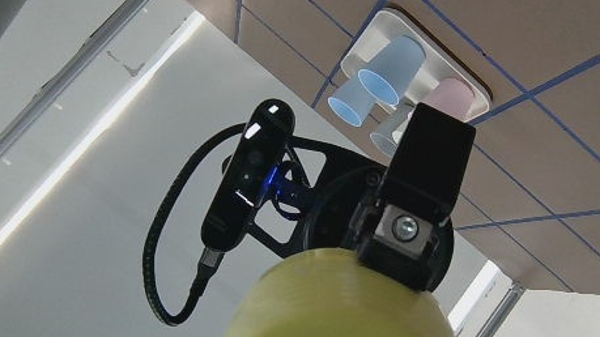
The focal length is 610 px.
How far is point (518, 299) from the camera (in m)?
1.56
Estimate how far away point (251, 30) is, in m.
1.32
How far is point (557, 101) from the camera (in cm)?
80.2
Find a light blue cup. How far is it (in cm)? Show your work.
Location: (386, 77)
Endpoints: (373, 95), (408, 38)
Span in pixels = sqrt((408 - 373)**2 + (95 - 38)**2) = 67 px
Real span ~ 9.9 cm
Depth = focal length * real span / span in pixels = 610 * 9.9 / 67 = 90.1 cm
